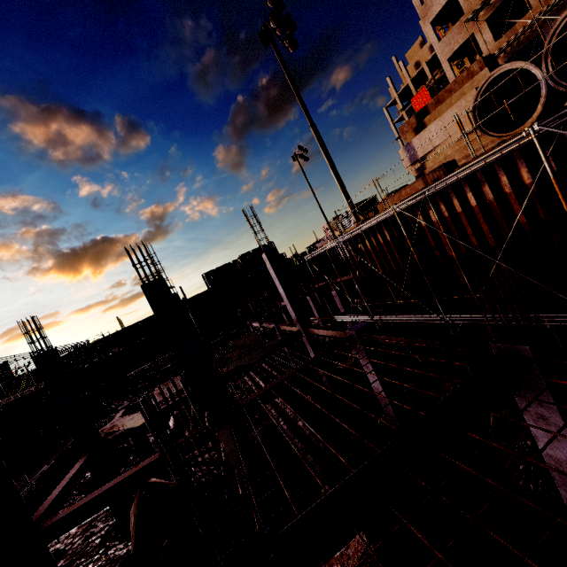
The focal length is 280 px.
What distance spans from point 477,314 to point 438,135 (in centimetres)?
808

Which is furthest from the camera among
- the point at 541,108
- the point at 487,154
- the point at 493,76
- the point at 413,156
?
the point at 413,156

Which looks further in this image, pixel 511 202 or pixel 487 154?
pixel 511 202

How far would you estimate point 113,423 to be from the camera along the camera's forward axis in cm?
1315

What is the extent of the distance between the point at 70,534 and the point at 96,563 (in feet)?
14.8

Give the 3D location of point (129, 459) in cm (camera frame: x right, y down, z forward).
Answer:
(-906, 1036, 1670)

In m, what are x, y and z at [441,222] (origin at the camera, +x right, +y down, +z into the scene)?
(5.36, -2.06, 9.61)

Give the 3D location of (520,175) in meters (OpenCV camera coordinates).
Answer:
(6.12, -2.78, 7.32)

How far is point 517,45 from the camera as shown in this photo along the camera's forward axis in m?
23.7

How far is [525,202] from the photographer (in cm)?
728

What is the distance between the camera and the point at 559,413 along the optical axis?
431 cm

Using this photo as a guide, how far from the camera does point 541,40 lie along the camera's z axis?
25.5m

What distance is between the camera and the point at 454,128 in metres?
11.2

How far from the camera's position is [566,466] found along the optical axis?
459 centimetres

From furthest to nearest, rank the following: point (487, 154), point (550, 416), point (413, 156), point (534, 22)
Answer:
1. point (534, 22)
2. point (413, 156)
3. point (487, 154)
4. point (550, 416)

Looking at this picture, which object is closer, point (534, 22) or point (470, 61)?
point (534, 22)

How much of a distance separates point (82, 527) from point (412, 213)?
19598 millimetres

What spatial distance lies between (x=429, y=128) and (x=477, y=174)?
5372 mm

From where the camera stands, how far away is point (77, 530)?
12.9 metres

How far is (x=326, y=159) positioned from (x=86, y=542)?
20.1 meters

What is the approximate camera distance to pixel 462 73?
11008mm

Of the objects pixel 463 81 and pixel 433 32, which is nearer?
pixel 463 81

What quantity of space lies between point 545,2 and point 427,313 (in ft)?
94.4
